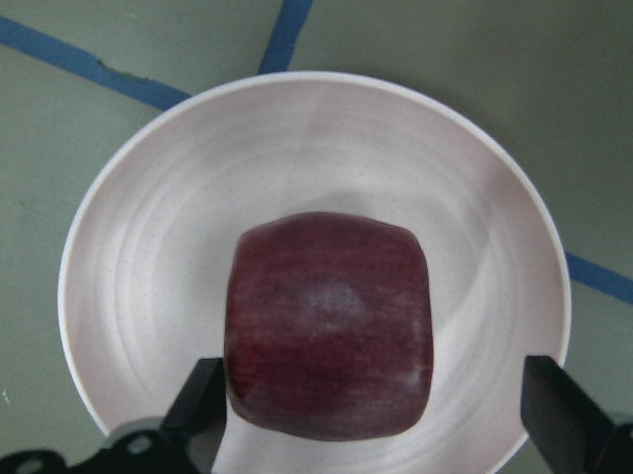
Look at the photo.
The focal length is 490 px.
Q1. Horizontal alignment with the apple requires moving which way, left or right? Format: JSON
A1. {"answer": "left"}

Q2. How far left/right must the TCP travel to sit in line with the plate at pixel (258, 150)? I need it in meters. A rough figure will do. Format: JSON Use signs: + is right.
A2. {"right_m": -0.04}

Q3. What is the remaining forward travel for the fingers to reach the plate? I need it in meters. A rough figure will do. Format: JSON
A3. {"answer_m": 0.04}

Q4. What is the vertical displacement of the apple from the gripper axis in the end effector's frame? I need it in meters. A rough figure will do. Format: JSON Use signs: + is down.
A4. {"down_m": -0.02}

